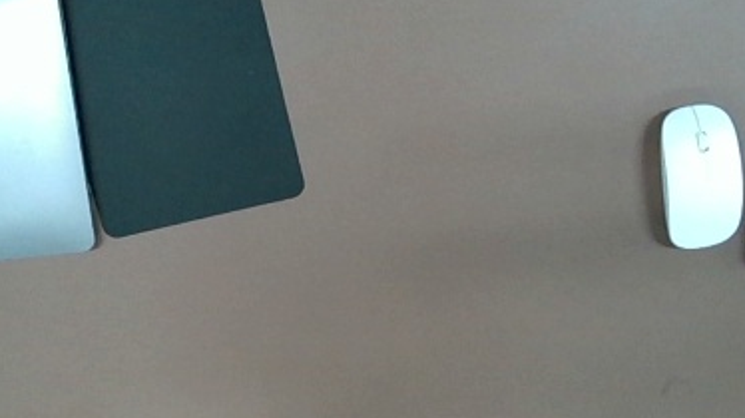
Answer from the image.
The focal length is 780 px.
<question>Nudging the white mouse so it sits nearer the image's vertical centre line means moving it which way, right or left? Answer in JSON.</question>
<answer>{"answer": "left"}</answer>
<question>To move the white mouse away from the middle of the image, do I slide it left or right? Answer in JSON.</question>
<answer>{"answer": "right"}</answer>
